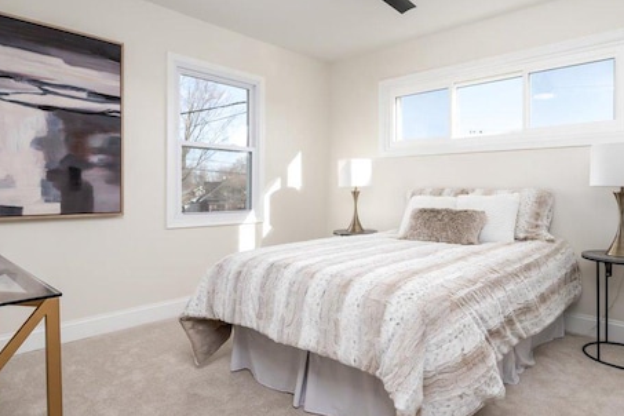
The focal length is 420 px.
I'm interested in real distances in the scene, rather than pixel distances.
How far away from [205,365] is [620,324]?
284 cm

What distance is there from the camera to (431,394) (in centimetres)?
153

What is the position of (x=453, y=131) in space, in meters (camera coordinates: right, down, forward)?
(1.33, -0.71, 3.78)

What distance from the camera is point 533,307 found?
220 cm

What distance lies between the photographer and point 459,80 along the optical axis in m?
3.70

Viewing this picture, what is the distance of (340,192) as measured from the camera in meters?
4.83

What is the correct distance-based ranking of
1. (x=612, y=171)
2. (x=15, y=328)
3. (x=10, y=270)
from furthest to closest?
(x=15, y=328) > (x=612, y=171) > (x=10, y=270)

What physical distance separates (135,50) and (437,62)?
2.61 meters

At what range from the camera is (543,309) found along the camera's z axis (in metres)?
2.30

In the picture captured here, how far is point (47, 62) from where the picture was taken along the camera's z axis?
300 cm

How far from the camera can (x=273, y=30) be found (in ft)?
13.0

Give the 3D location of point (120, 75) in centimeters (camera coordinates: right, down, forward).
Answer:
(-144, -102, 332)

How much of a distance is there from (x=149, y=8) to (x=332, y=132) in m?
2.23

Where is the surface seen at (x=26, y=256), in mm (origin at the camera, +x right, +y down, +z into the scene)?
(-1871, 317, 3003)

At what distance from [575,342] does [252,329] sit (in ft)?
7.42

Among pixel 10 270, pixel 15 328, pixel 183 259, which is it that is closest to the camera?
pixel 10 270

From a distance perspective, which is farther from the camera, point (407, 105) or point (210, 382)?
point (407, 105)

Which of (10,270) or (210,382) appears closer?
(10,270)

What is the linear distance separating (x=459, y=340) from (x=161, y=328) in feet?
8.25

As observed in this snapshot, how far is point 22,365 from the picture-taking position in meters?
2.74

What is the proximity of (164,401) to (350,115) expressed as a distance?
11.2 feet

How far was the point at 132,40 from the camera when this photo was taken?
3416 mm

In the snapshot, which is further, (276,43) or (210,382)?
(276,43)
